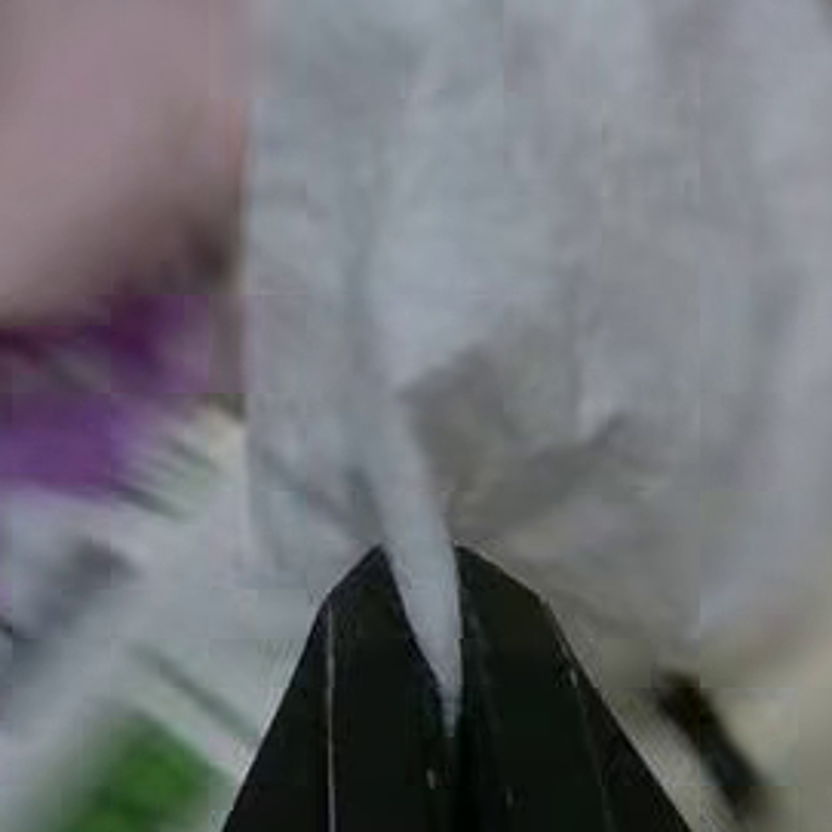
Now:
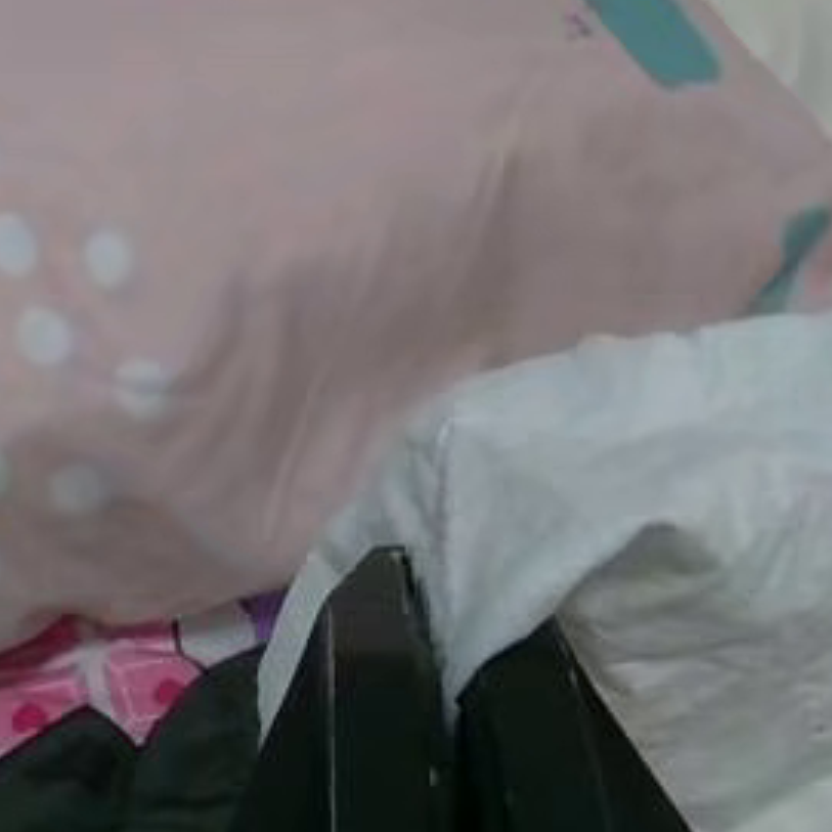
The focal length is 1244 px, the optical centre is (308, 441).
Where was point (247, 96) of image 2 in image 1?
out of view
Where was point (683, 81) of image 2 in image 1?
out of view
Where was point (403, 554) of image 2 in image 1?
on the gripper
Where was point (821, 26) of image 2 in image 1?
out of view
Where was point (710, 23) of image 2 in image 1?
out of view
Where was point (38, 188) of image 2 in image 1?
out of view
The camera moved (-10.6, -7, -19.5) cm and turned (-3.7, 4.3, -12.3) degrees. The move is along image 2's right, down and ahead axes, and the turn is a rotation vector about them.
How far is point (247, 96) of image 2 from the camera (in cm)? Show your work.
Match in image 1: out of view, so can't triangulate
Estimated depth ≈ 30.0 cm
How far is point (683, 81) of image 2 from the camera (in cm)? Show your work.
Match in image 1: out of view, so can't triangulate
Estimated depth ≈ 36.1 cm
